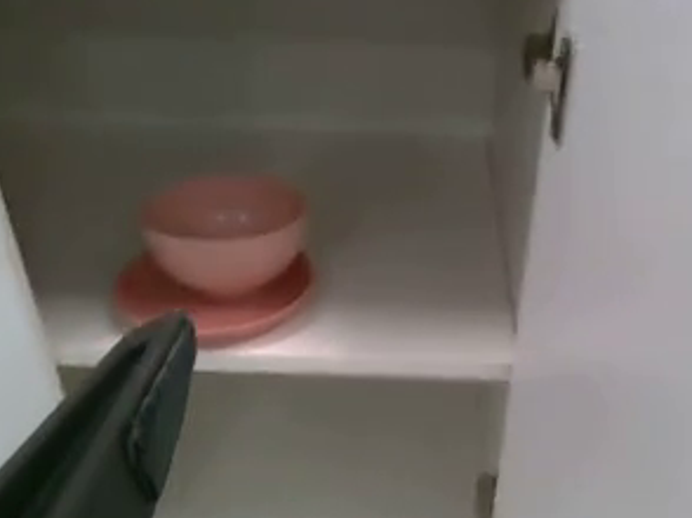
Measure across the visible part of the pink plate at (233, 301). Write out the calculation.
Physical span: about 15.9 cm
Opposite edges: (116, 301), (307, 301)
Span in pixels = 307 - 116 = 191 px
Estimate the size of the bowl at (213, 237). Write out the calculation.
Physical span: about 12.4 cm
Opposite edges: (144, 237), (302, 237)
Span in pixels = 302 - 144 = 158 px
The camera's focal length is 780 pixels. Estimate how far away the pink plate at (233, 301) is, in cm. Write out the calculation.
Distance from the camera = focal length * physical span / span in pixels = 780 * 15.9 / 191 = 64.9 cm
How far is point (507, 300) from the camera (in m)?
0.68
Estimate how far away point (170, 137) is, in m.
0.92
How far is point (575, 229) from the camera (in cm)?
45.7
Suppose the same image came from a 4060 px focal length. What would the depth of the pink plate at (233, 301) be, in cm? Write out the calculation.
Distance from the camera = focal length * physical span / span in pixels = 4060 * 15.9 / 191 = 338.0 cm
